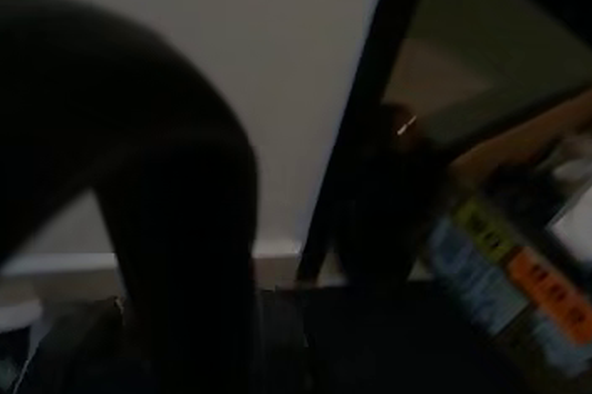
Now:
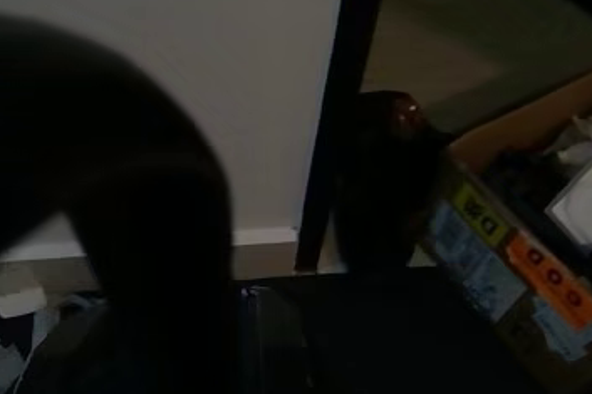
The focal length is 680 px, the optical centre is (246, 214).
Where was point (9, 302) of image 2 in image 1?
[5, 315]
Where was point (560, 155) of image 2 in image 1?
[556, 171]
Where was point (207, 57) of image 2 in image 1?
[228, 70]
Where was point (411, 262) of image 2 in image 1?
[411, 276]
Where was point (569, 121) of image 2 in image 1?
[561, 138]
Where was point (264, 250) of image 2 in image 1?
[267, 263]
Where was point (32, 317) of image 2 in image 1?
[28, 330]
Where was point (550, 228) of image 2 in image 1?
[553, 245]
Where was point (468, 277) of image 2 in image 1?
[467, 291]
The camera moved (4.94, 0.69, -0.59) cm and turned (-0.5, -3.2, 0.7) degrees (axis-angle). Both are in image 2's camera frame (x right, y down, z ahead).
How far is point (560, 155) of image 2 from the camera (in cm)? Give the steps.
Same point in image 1: (556, 171)
Lens distortion: small
Corrected for the turn = (556, 171) rotated by (0.5, 3.2, -0.7) degrees = (603, 160)
Shift in x = 603 − 560 = 43 px
Pixels from centre = 603 − 246 = 357 px
Depth = (focal length × move right − pixels from centre × move ahead) / shift = (680 × 4.94 − 357 × (-0.59)) / 43 = (3359.2 − (-210.63)) / 43 = 3569.83 / 43 = 83.0 cm
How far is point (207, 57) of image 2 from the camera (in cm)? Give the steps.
Same point in image 1: (228, 70)
Lens distortion: small
Corrected for the turn = (228, 70) rotated by (0.5, 3.2, -0.7) degrees = (264, 64)
Shift in x = 264 − 207 = 57 px
Pixels from centre = 264 − 246 = 18 px
Depth = (focal length × move right − pixels from centre × move ahead) / shift = (680 × 4.94 − 18 × (-0.59)) / 57 = (3359.2 − (-10.62)) / 57 = 3369.82 / 57 = 59.1 cm
